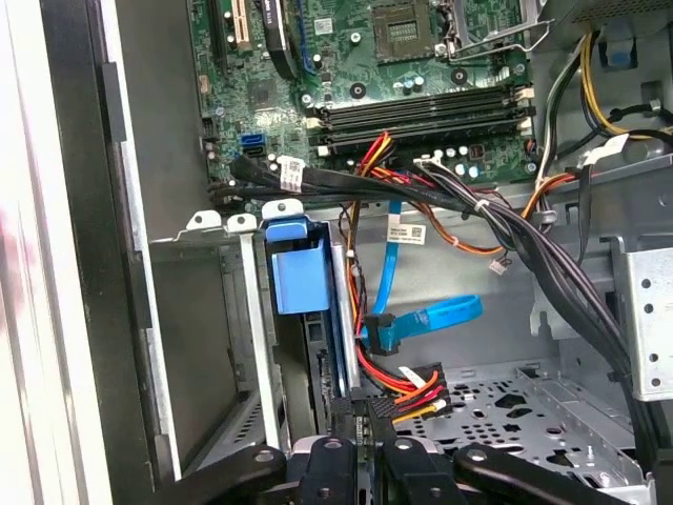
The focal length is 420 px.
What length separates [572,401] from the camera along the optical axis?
10.43 inches

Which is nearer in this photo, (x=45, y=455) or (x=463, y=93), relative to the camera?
(x=463, y=93)

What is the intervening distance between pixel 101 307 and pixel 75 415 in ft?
0.832

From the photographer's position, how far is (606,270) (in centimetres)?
24.7

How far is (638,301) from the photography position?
0.165 metres

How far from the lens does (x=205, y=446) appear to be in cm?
23.3

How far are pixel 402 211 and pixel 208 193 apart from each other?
140 millimetres

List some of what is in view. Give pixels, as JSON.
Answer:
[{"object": "thick black cable harness", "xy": [505, 221]}, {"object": "flat light blue cable", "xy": [436, 317]}]

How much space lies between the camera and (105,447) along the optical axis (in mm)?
165

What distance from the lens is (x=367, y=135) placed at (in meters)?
0.302

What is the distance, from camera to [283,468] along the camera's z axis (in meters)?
0.104

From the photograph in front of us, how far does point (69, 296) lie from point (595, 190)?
391 millimetres

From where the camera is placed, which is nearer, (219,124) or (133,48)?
(133,48)

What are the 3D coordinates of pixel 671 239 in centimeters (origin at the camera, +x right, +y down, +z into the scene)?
(14.9, -0.8, 18.3)

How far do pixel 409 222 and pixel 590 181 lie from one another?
10.6 centimetres

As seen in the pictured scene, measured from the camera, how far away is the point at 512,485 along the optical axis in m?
0.097

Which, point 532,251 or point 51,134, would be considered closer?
point 532,251

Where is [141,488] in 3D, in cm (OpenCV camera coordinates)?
(-7.7, 9.3, 16.6)
